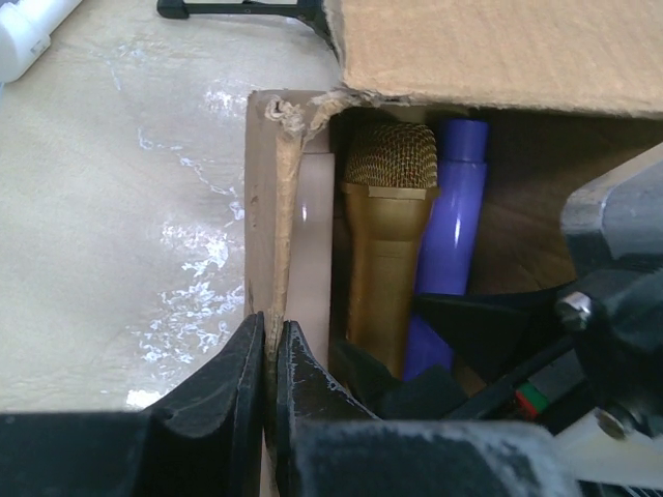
Prompt: Compared with the surface at (376,174), is the brown cardboard box located at (516,52) closer to the camera?
Response: Yes.

Prompt: Estimate the distance that separates the brown cardboard box located at (516,52) and the surface at (77,276). Give it in cm.
Response: 31.0 centimeters.

Prompt: Let me know the depth of the surface at (212,47). Give it in cm.
Response: 33.2 centimeters.

Prompt: Can you tell me whether the surface at (77,276) or the surface at (460,159) is closer to the camera?
Response: The surface at (460,159).

Prompt: distance camera the surface at (213,263)
Give it in cm.
Response: 32.8 centimeters.

Prompt: What's the distance from my viewpoint to the surface at (449,310) in cm?
Response: 21.5 centimeters.

Prompt: Taking 21 centimeters as the threshold, is the surface at (186,27) beyond it from the camera?
Response: Yes.

